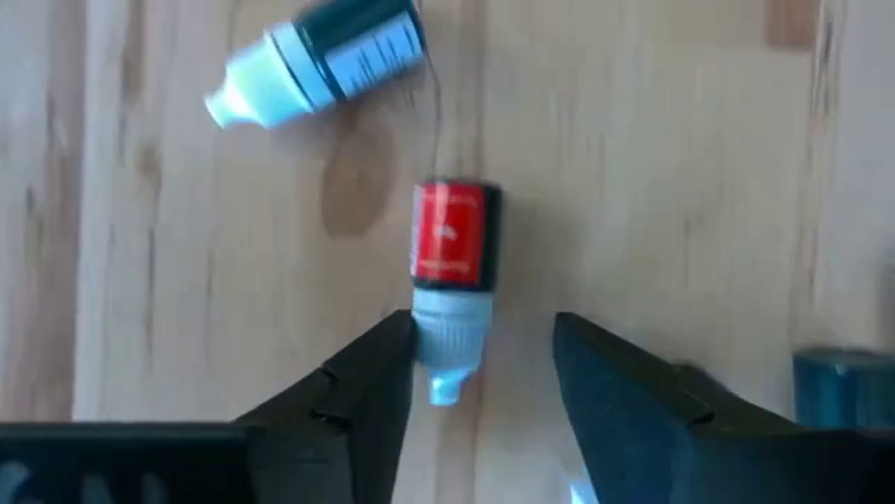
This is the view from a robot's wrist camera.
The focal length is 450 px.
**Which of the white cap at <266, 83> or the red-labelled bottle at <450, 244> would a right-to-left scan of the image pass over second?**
the white cap

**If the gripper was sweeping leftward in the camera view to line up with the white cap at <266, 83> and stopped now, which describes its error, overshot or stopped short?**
stopped short

